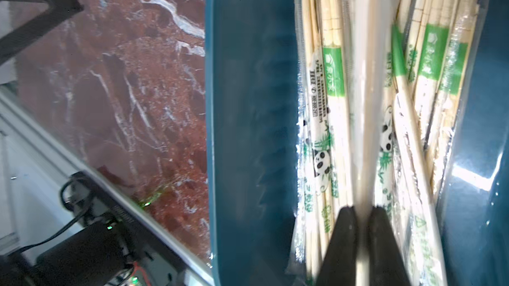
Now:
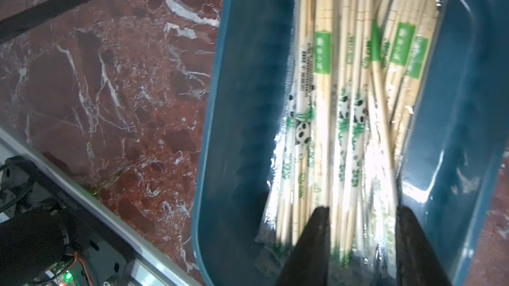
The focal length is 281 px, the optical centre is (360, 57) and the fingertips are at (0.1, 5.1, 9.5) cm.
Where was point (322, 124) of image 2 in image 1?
[342, 151]
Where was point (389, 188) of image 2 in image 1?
[428, 223]
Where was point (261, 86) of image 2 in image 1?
[274, 109]
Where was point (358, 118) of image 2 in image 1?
[384, 146]
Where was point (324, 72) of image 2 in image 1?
[338, 94]
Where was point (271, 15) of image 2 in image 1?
[274, 29]
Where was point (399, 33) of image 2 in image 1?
[428, 39]
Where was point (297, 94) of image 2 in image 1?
[311, 120]
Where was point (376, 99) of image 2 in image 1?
[404, 120]
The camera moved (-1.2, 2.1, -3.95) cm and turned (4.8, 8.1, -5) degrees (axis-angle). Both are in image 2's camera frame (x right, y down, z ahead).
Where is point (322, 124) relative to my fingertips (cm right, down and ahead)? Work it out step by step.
In image 1: (342, 151)
Lens distortion: small
Corrected for the turn = (342, 151) rotated by (-4.8, -8.1, 5) degrees = (291, 177)
Disparity in y = 177 - 124 = 53 px
Pixels from centre = 177 - 57 = 120 px
Depth = (focal length × move down - pixels from centre × move ahead) / disparity = (281 × 2.1 - 120 × (-3.95)) / 53 = (590.1 - (-474)) / 53 = 1064.1 / 53 = 20.1 cm
Right of the camera ≈ -2.8 cm
Down from the camera ≈ 4.4 cm
Offset = (right, down, depth) - fingertips = (-2.8, 4.4, 20.1) - (0.1, 5.1, 9.5) = (-2.9, -0.7, 10.6) cm
Between the fingers? no
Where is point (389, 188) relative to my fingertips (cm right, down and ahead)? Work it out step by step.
In image 1: (428, 223)
Lens distortion: small
Corrected for the turn = (428, 223) rotated by (-4.8, -8.1, 5) degrees = (374, 256)
Disparity in y = 256 - 188 = 68 px
Pixels from centre = 256 - 57 = 199 px
Depth = (focal length × move down - pixels from centre × move ahead) / disparity = (281 × 2.1 - 199 × (-3.95)) / 68 = (590.1 - (-786.05)) / 68 = 1376.15 / 68 = 20.2 cm
Right of the camera ≈ 2.1 cm
Down from the camera ≈ 8.8 cm
Offset = (right, down, depth) - fingertips = (2.1, 8.8, 20.2) - (0.1, 5.1, 9.5) = (2.0, 3.7, 10.7) cm
Between the fingers? no
